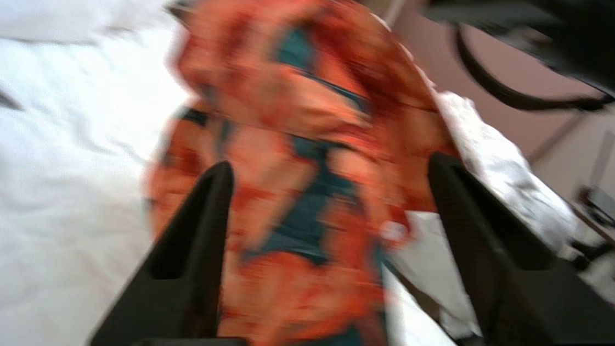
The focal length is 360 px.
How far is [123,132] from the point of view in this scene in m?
0.652

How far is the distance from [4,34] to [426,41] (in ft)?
8.598

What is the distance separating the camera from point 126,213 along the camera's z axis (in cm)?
52.7

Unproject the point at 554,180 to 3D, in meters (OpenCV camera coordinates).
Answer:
(1.844, 0.056, 2.668)

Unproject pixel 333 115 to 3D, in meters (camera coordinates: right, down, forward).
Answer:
(0.011, -0.024, 0.146)

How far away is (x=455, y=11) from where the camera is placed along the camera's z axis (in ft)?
0.597

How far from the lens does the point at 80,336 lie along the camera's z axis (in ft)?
1.202

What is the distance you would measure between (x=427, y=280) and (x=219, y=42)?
1113mm

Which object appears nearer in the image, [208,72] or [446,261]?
[208,72]

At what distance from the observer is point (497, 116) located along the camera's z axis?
8.648 ft

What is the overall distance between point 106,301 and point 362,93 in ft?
1.350

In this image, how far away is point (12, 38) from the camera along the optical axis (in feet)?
2.253

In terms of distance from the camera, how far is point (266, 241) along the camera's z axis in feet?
0.502

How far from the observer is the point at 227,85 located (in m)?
0.176

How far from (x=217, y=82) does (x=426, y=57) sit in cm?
284.5

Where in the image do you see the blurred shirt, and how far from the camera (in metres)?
(303, 174), 0.148 metres

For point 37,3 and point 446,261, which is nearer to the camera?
point 37,3

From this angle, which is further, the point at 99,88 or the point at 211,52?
the point at 99,88
